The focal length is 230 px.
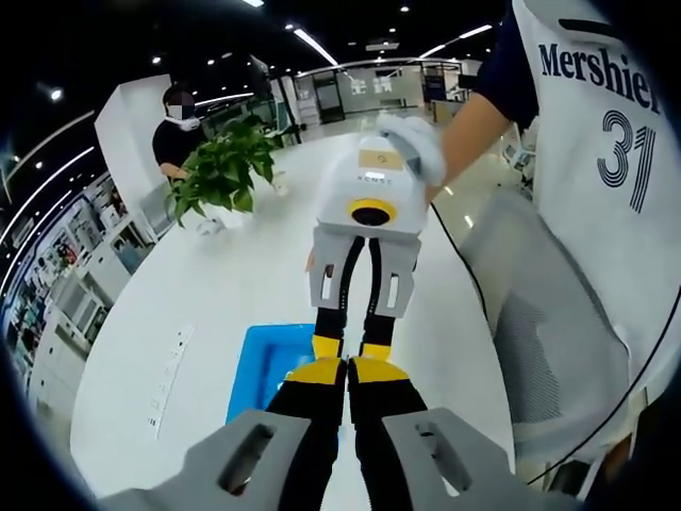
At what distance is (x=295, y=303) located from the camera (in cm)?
40.9

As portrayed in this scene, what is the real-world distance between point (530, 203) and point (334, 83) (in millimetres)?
6876

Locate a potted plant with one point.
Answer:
(225, 171)

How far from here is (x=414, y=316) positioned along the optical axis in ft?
1.117

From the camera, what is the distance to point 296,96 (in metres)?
5.376

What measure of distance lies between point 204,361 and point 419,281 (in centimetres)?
43.3

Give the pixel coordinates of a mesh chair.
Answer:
[543, 352]

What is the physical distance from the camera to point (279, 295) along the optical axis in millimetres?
433

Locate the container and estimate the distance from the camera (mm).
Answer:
[261, 367], 309 mm

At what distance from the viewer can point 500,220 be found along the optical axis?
1.099 feet

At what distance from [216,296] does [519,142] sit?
266.1 centimetres

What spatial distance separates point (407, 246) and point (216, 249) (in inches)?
24.99

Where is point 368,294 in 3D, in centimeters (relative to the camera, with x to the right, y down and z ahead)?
(4.4, 6.6, 39.5)

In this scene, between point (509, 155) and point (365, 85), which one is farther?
point (365, 85)

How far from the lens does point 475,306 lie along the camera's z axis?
0.325m

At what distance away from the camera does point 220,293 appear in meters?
0.468

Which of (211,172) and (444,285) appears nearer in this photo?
(444,285)

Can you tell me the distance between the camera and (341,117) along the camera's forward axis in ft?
19.091

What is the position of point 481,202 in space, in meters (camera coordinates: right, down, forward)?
(1.377, -0.545, 1.904)

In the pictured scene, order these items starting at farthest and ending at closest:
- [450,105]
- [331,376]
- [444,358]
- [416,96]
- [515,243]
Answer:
[416,96]
[450,105]
[515,243]
[444,358]
[331,376]
